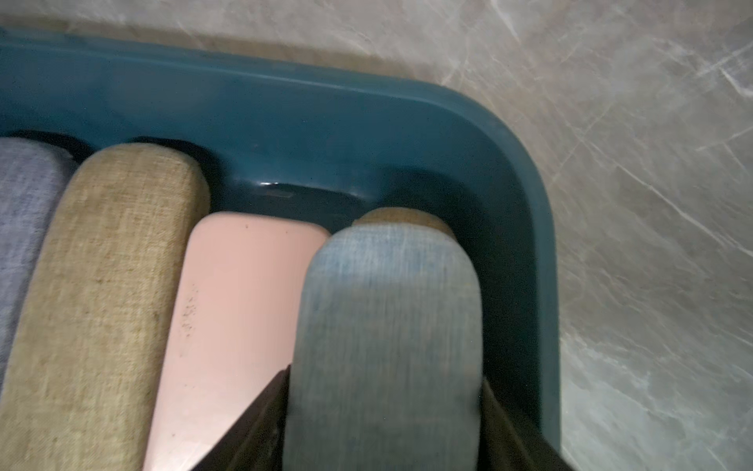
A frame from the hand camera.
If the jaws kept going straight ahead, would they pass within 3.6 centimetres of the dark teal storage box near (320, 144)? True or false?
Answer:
False.
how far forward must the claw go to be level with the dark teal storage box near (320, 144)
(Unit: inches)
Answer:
About 2.6 inches.
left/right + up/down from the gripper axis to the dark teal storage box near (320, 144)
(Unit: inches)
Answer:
1.1 inches to the left, 2.7 inches up.
